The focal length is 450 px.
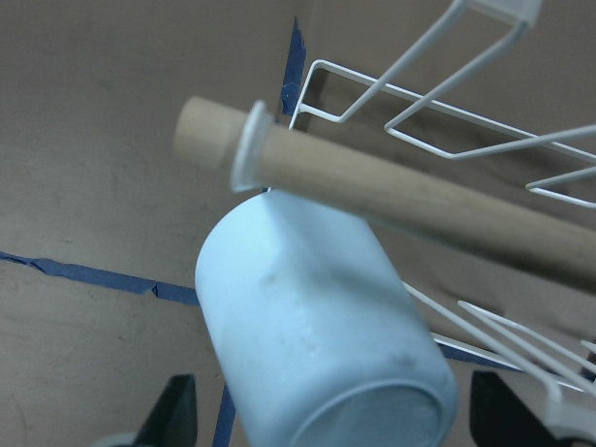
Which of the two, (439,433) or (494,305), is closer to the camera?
(439,433)

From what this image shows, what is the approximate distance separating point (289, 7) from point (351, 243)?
17.8 cm

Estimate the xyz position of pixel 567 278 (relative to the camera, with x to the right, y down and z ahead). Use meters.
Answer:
(0.058, 0.012, 0.095)

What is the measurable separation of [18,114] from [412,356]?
27.0cm

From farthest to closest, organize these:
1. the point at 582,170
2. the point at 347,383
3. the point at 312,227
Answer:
the point at 582,170, the point at 312,227, the point at 347,383

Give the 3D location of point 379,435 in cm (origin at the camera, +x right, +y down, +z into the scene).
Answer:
(2.1, 5.5, 11.7)

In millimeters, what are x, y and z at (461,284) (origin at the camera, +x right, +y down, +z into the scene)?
(99, 37, 271)

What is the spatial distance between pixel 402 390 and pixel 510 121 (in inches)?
8.16

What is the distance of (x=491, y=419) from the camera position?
130 millimetres

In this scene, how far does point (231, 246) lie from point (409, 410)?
7.5cm

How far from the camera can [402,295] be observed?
133mm

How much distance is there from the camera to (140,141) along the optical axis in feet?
0.88

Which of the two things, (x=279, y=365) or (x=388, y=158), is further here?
(x=388, y=158)

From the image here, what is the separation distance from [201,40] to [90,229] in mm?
132

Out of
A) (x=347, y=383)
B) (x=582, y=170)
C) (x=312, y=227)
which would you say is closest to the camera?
(x=347, y=383)

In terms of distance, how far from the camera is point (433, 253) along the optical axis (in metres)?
0.27

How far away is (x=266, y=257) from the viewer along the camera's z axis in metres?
0.14

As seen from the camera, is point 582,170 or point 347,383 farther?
point 582,170

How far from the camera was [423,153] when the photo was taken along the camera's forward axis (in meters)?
0.26

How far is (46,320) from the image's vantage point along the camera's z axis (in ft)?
0.92

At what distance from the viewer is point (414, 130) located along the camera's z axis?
26.3 centimetres

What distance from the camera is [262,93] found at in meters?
0.26

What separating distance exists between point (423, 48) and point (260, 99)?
9.9 centimetres
